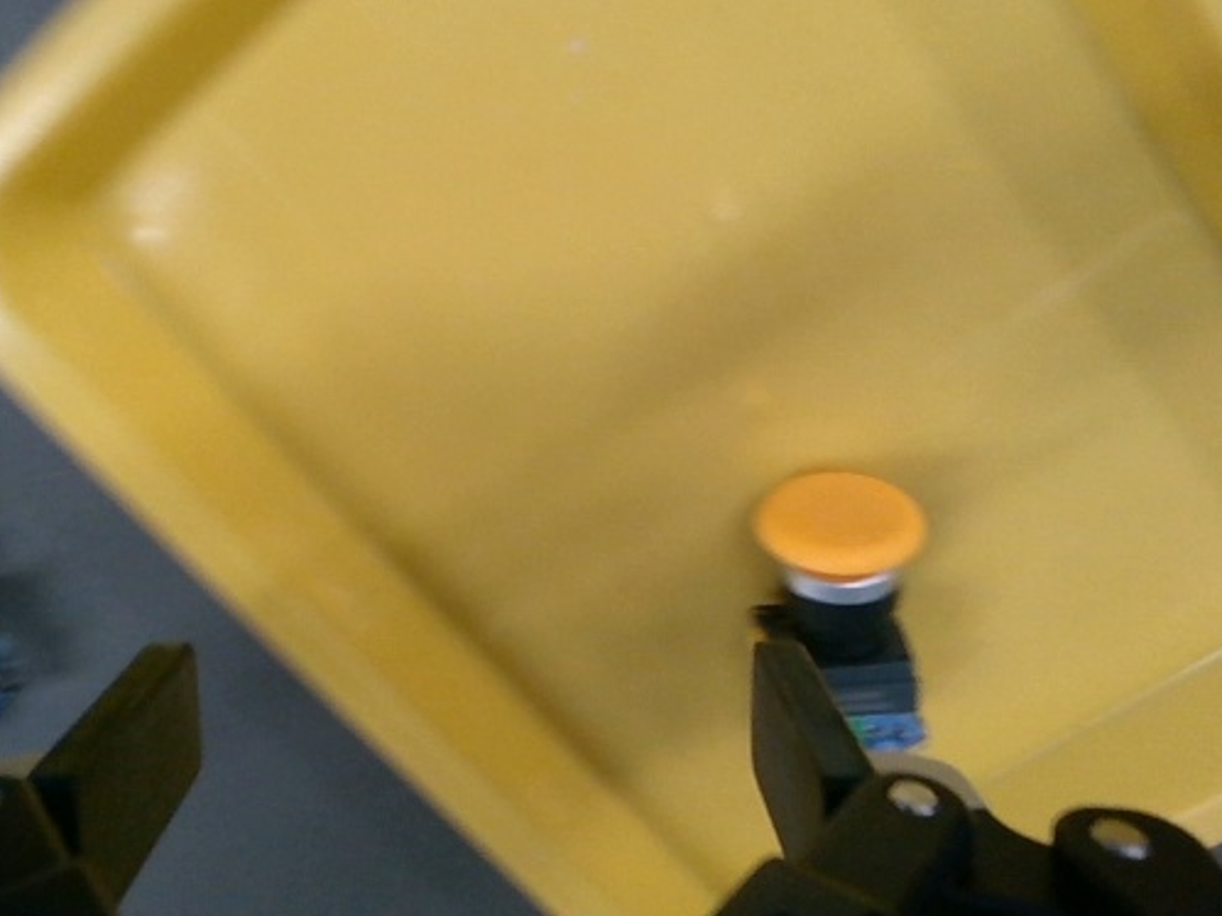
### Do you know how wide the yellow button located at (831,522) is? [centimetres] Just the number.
3.9

